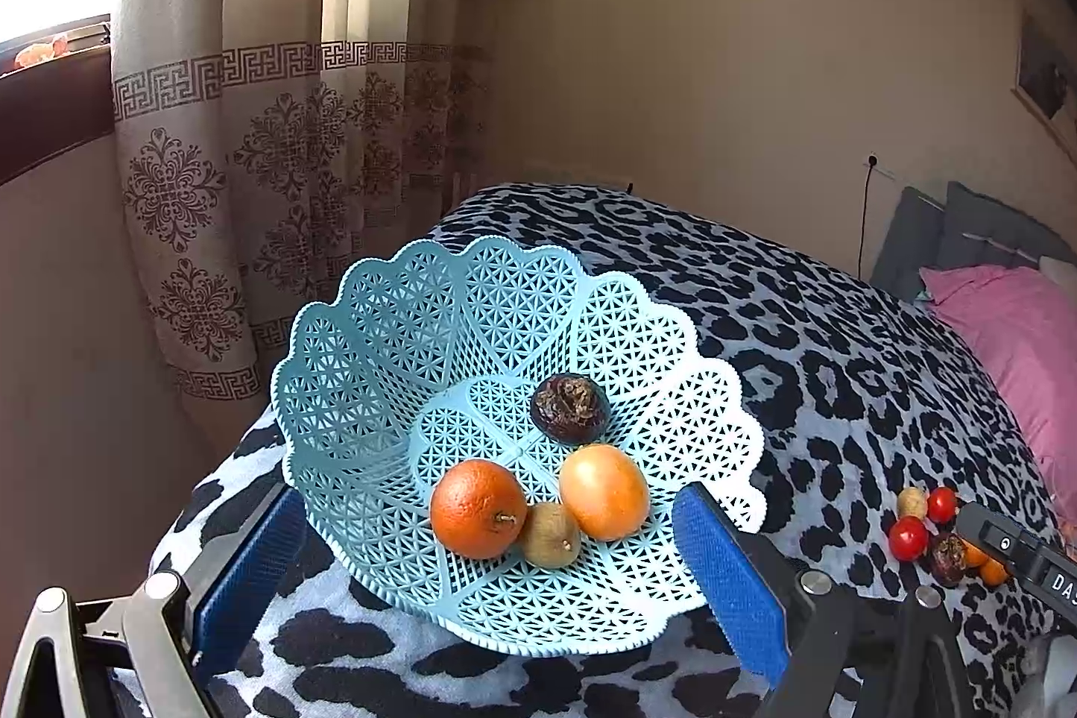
If you measured straight from the light blue lattice basket at (x=400, y=380) to the orange-coloured fruit at (x=479, y=505) with a ruler, what would you get? Measure in cm.
~9.4 cm
Estimate how far from the lens the orange-coloured fruit at (x=479, y=505) is. Measure in cm.
~16.3 cm
What does the orange-coloured fruit at (x=479, y=505) measure across? Measure in cm.
~3.7 cm
Give your best guess for how wide the dark brown fruit at (x=570, y=407) is. Measure in cm.
~3.9 cm
Let me know the depth of the light blue lattice basket. Measure in cm.
~23.6 cm
Can you tell how far the dark brown fruit at (x=570, y=407) is from the camera? Measure in cm.
~22.1 cm
